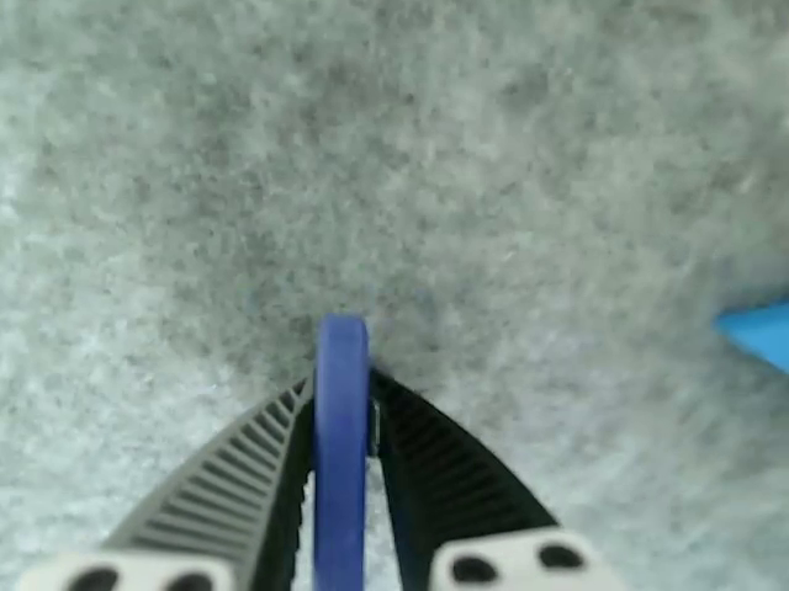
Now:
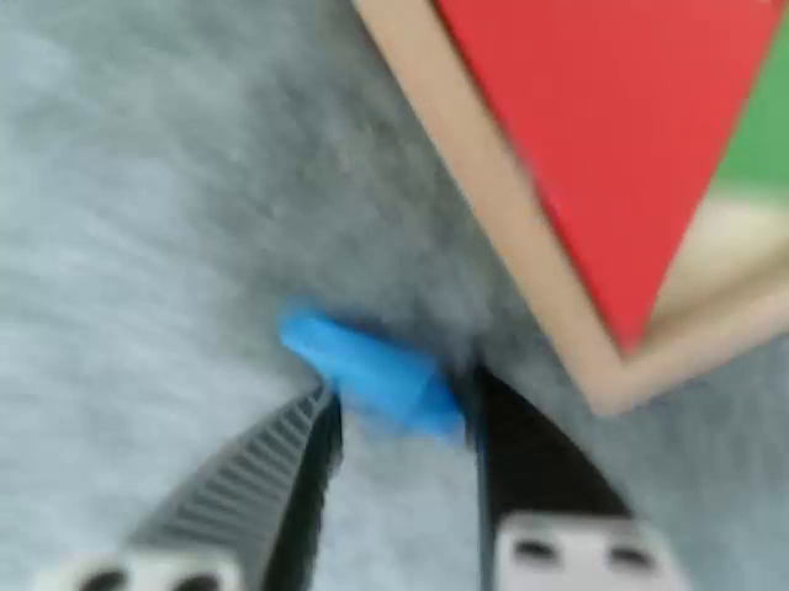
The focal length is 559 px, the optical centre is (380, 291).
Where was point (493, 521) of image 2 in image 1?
on the gripper
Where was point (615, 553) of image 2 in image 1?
on the gripper
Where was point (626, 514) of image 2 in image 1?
on the gripper
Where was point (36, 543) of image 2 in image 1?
out of view
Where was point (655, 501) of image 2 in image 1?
out of view
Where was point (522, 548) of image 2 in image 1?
on the gripper
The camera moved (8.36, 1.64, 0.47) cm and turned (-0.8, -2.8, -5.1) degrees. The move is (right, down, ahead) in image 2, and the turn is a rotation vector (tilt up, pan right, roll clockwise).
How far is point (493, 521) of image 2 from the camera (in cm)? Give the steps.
Same point in image 1: it moves with the camera, so can't triangulate
Estimated depth ≈ 7.9 cm
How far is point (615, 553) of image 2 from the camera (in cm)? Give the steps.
Same point in image 1: it moves with the camera, so can't triangulate
Estimated depth ≈ 7.3 cm
